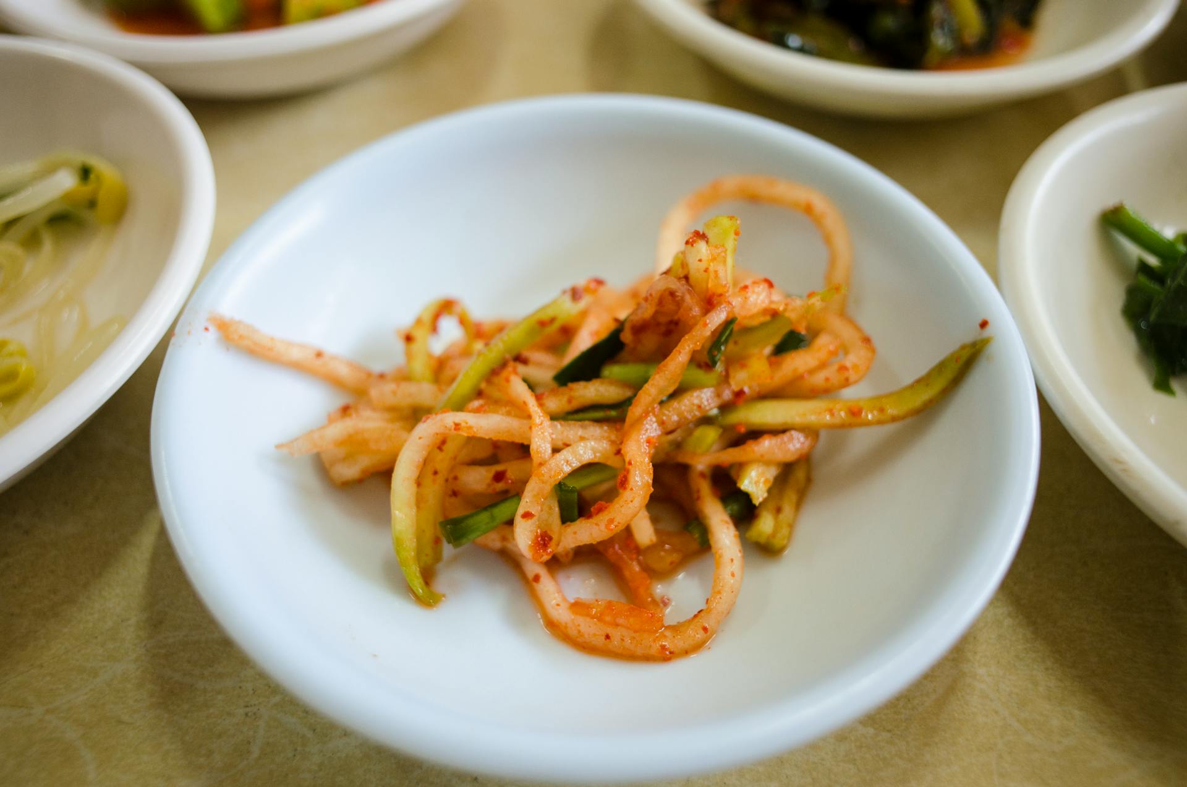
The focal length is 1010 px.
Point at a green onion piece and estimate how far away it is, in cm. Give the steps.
Pixel: (863, 406)
Opposite edges: (718, 422), (991, 339)
Apparent span = √((991 − 718)² + (422 − 339)²) = 285 px
Real span ≈ 4.0 cm
Depth = focal length × real span ÷ apparent span = 1010 × 4.0 ÷ 285 = 14.2 cm
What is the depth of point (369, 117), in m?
0.212
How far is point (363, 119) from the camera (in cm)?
21.1
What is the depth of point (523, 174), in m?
0.175
